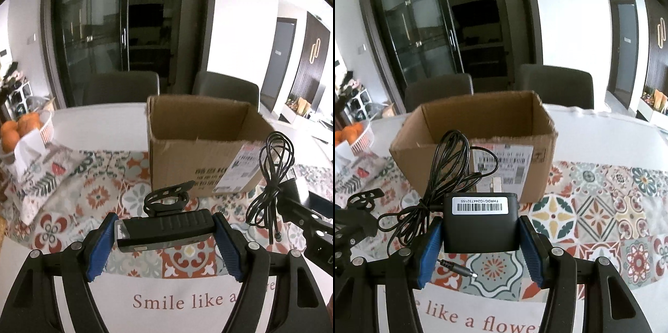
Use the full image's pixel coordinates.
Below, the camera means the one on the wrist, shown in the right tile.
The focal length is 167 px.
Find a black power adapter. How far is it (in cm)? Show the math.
Pixel: (480, 223)
Endpoints: (443, 222), (517, 222)
Span in the image = 517 - 443 = 74 px
True span ≈ 4.9 cm
Depth = focal length · true span / span in the image = 167 · 4.9 / 74 = 11.1 cm
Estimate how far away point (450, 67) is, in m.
1.315
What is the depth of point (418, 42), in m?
1.119
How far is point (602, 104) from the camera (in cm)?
114.2
